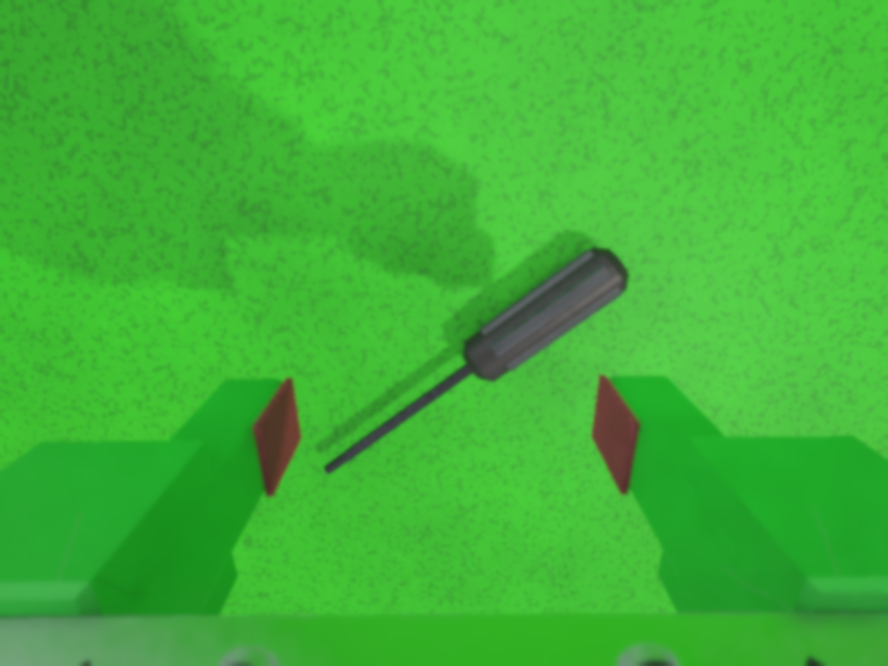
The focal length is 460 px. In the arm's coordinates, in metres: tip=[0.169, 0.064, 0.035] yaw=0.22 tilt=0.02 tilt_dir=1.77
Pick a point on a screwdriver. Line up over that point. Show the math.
Screwdriver: pixel (521, 332)
Going straight down, the gripper lands at: (445, 322)
Error right in the picture ≈ 0.022 m
Error up in the picture ≈ 0.002 m
Picture right, in the arm's axes = (cos(yaw), sin(yaw)) = (cos(0.22), sin(0.22)) = (0.976, 0.218)
Picture up, in the arm's axes = (-sin(yaw), cos(yaw)) = (-0.218, 0.976)
Move = error right × picture right + error up × picture up = 0.022 × (0.976, 0.218) + 0.002 × (-0.218, 0.976) = (0.021, 0.007) m
New position = tip + move = (0.169, 0.064) + (0.021, 0.007) = (0.190, 0.071) m
Length of the move = √(0.021² + 0.007²) = 0.022 m
Lined up before moving (within 0.02 m)? 0.022 ≥ 0.02, so no
